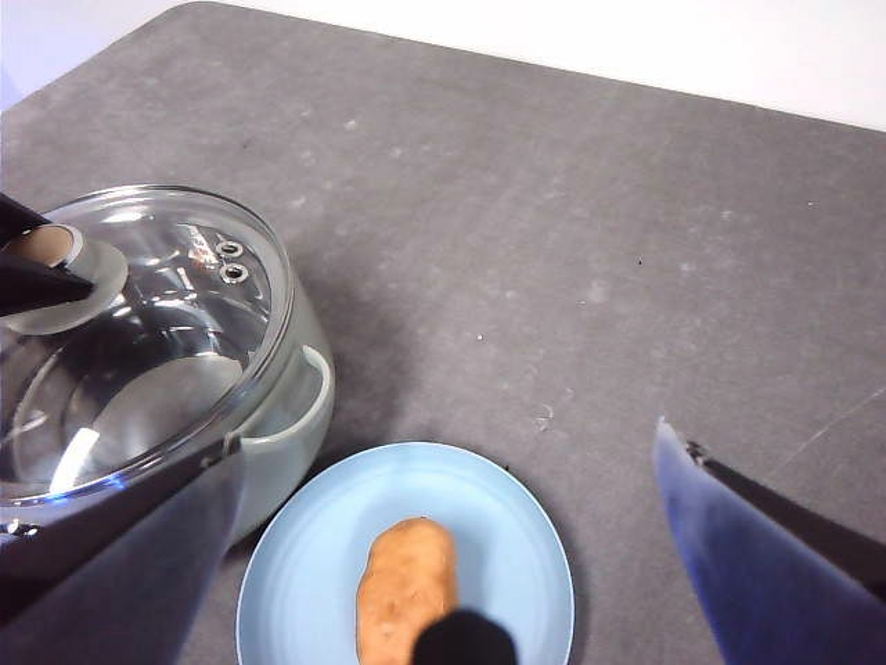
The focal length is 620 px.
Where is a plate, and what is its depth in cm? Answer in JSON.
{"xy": [296, 619], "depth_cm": 38.4}
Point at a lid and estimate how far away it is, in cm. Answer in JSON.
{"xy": [105, 394], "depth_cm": 47.7}
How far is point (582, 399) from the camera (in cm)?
47.6
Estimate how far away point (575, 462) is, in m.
0.445
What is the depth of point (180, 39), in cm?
88.0
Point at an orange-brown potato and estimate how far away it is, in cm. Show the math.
Position in the image: (407, 589)
Opposite edges: (359, 591), (457, 591)
Size in the image = 457 − 359 = 98 px
Physical size ≈ 5.5 cm
Distance = focal length × physical size / size in the image = 620 × 5.5 / 98 = 34.8 cm
